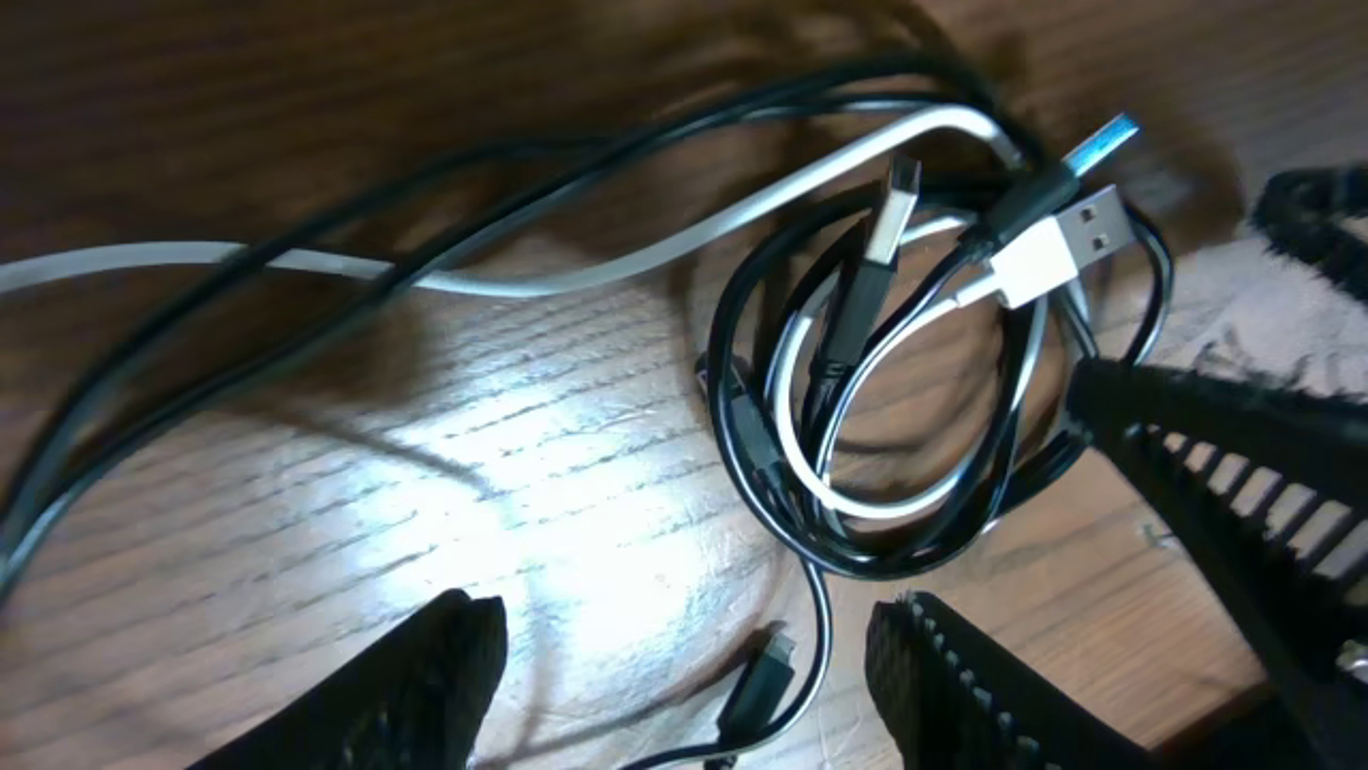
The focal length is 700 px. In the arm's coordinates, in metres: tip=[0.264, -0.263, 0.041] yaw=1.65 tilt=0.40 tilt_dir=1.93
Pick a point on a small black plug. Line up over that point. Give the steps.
Small black plug: at (762, 685)
Spot straight below the gripper: (589, 475)
Offset right in the picture ≈ 0.040 m
Offset up in the picture ≈ -0.065 m
Picture right, in the arm's axes = (cos(yaw), sin(yaw)) = (cos(1.65), sin(1.65)) = (-0.079, 0.997)
Picture up, in the arm's axes = (-sin(yaw), cos(yaw)) = (-0.997, -0.079)
Move = offset right · picture right + offset up · picture up = 0.040 · (-0.079, 0.997) + (-0.065) · (-0.997, -0.079) = (0.062, 0.045) m
New position = tip + move = (0.264, -0.263) + (0.062, 0.045) = (0.326, -0.218) m
Length of the move = √(0.062² + 0.045²) = 0.077 m
Lined up to begin with (within 0.02 m)? 0.077 ≥ 0.02, so no
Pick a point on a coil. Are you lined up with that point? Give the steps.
Coil: at (920, 366)
Spot straight below the gripper: (589, 475)
Offset right in the picture ≈ 0.078 m
Offset up in the picture ≈ 0.014 m
Picture right, in the arm's axes = (cos(yaw), sin(yaw)) = (cos(1.65), sin(1.65)) = (-0.079, 0.997)
Picture up, in the arm's axes = (-sin(yaw), cos(yaw)) = (-0.997, -0.079)
Move = offset right · picture right + offset up · picture up = 0.078 · (-0.079, 0.997) + 0.014 · (-0.997, -0.079) = (-0.020, 0.077) m
New position = tip + move = (0.264, -0.263) + (-0.020, 0.077) = (0.244, -0.186) m
Length of the move = √((-0.020)² + 0.077²) = 0.080 m
Lined up (within 0.02 m)? 0.080 ≥ 0.02, so no
